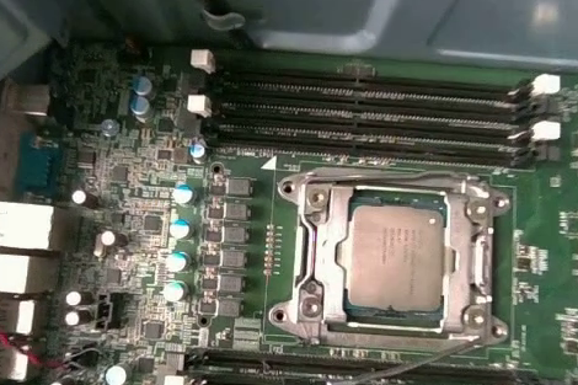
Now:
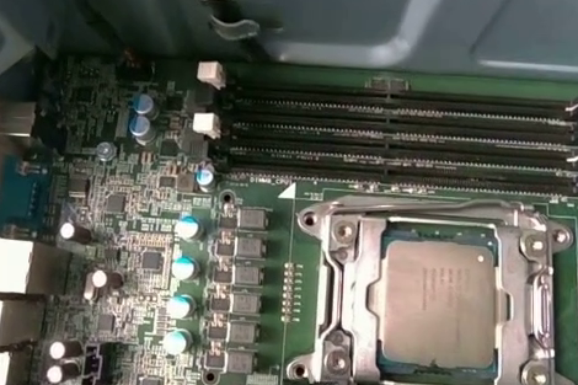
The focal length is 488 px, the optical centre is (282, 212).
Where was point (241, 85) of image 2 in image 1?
[229, 70]
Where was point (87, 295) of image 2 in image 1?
[97, 253]
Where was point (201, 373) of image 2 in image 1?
[196, 317]
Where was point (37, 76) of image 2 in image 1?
[45, 59]
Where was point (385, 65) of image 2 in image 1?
[355, 53]
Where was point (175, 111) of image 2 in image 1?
[170, 92]
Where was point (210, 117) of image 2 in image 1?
[202, 98]
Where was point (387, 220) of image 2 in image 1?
[354, 188]
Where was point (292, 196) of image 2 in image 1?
[273, 167]
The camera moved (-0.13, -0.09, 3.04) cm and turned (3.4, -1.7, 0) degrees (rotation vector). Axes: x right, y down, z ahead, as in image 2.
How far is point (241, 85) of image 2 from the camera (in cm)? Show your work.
Same point in image 1: (229, 70)
Lens distortion: small
With the camera's turn undone = (229, 70) rotated by (-3.4, 1.7, 0) degrees = (244, 101)
Parallax in y = 101 - 85 = 16 px
Pixels from centre = 101 - 212 = -111 px
Depth = (focal length * move down - pixels from centre * move ahead) / parallax = (488 * (-0.09) - (-111) * 3.04) / 16 = (-43.92 - (-337.44)) / 16 = 293.52 / 16 = 18.3 cm
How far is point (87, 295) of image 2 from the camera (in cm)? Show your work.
Same point in image 1: (97, 253)
Lens distortion: small
With the camera's turn undone = (97, 253) rotated by (-3.4, 1.7, 0) degrees = (112, 282)
Parallax in x = 112 - 87 = 25 px
Pixels from centre = 112 - 282 = -170 px
Depth = (focal length * move right - pixels from centre * move ahead) / parallax = (488 * (-0.13) - (-170) * 3.04) / 25 = (-63.44 - (-516.8)) / 25 = 453.36 / 25 = 18.1 cm
